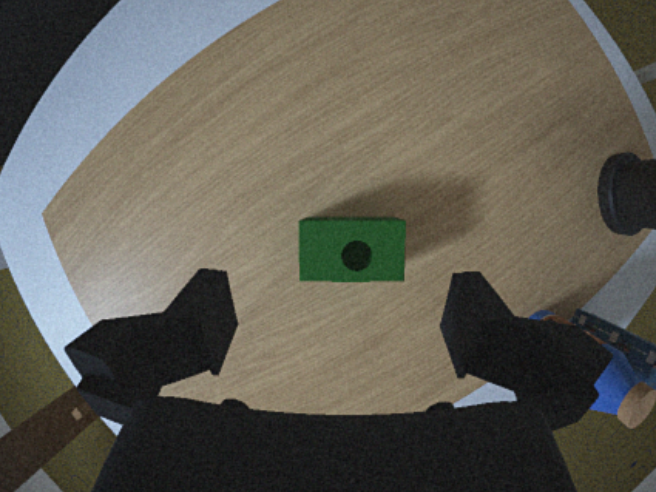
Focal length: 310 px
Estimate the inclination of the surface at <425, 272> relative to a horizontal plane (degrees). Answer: 0°
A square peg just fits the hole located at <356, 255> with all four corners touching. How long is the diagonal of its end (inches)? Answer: 0.8 inches
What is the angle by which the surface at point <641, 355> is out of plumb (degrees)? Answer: 0°
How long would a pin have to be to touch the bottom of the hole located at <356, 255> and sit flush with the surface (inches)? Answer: 0.7 inches
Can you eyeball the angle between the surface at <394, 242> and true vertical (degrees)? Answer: 90°
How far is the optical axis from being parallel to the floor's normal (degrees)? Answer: 9°
